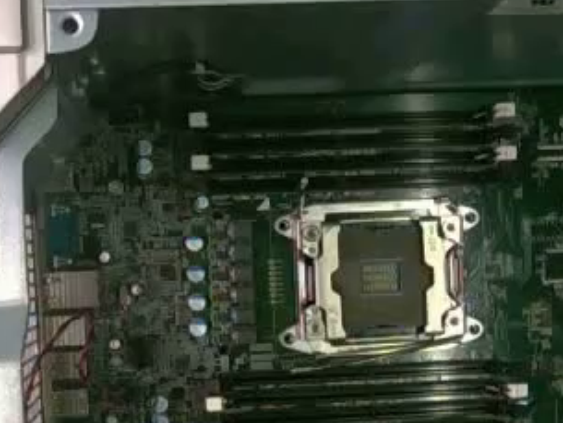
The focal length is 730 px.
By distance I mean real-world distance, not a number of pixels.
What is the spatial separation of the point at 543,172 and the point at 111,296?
0.227m

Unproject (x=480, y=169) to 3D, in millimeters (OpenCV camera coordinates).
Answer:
(99, -20, 382)

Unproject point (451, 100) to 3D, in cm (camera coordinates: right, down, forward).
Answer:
(8.3, -5.4, 38.3)

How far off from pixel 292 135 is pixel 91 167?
0.101m

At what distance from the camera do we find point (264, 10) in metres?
0.231

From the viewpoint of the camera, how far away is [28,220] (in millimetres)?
222

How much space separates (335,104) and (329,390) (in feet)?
0.468

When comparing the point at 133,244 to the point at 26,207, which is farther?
the point at 133,244

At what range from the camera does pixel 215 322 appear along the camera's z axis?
357 mm

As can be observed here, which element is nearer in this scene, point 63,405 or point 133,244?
point 63,405

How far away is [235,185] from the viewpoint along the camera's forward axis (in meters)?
0.365

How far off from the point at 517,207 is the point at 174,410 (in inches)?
7.95

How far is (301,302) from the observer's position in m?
0.364

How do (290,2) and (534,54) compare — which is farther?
(534,54)

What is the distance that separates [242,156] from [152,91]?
55 millimetres

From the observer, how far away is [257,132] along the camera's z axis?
368mm

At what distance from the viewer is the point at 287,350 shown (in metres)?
0.361

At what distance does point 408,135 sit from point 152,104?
0.128m

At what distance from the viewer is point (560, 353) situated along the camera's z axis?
38.4cm

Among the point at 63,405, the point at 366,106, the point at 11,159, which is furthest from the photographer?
the point at 366,106

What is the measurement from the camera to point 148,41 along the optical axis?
10.59 inches

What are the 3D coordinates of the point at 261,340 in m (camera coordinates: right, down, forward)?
(-0.010, 0.064, 0.360)

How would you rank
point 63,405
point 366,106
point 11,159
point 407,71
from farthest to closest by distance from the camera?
point 366,106 → point 407,71 → point 63,405 → point 11,159
